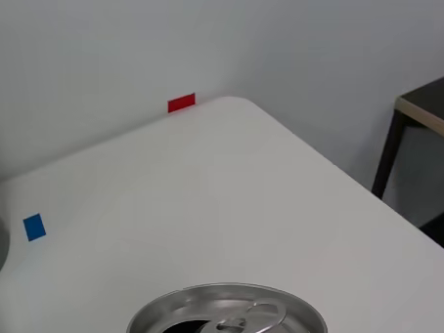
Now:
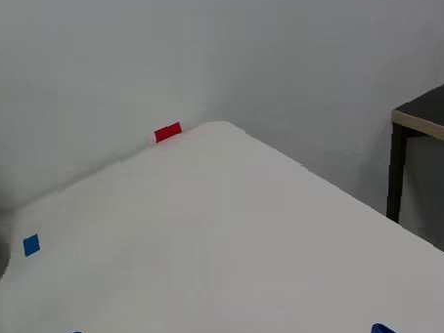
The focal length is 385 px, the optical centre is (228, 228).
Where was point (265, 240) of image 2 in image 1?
[305, 249]
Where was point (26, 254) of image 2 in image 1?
[29, 238]
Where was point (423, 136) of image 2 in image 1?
[423, 127]
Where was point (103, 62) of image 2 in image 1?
[124, 17]
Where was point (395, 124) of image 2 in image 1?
[397, 111]
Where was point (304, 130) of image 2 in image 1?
[314, 110]
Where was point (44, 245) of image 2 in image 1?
[48, 227]
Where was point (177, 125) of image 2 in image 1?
[192, 96]
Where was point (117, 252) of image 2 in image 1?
[141, 246]
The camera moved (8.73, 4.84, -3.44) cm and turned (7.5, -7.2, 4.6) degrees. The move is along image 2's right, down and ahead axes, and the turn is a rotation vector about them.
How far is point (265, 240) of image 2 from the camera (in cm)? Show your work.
Same point in image 1: (305, 249)
Lens distortion: small
With the camera's turn undone = (305, 249) rotated by (-7.5, 7.2, -4.6) degrees = (362, 293)
Shift in x = 362 - 265 = 97 px
Pixels from centre = 362 - 228 = 134 px
Depth = (focal length * move right - pixels from centre * move ahead) / shift = (385 * 8.73 - 134 * (-3.44)) / 97 = (3361.05 - (-460.96)) / 97 = 3822.01 / 97 = 39.4 cm
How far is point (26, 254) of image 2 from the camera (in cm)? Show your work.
Same point in image 1: (29, 238)
Lens distortion: small
With the camera's turn undone = (29, 238) rotated by (-7.5, 7.2, -4.6) degrees = (88, 300)
Shift in x = 88 - 26 = 62 px
Pixels from centre = 88 - 228 = -140 px
Depth = (focal length * move right - pixels from centre * move ahead) / shift = (385 * 8.73 - (-140) * (-3.44)) / 62 = (3361.05 - 481.6) / 62 = 2879.45 / 62 = 46.4 cm
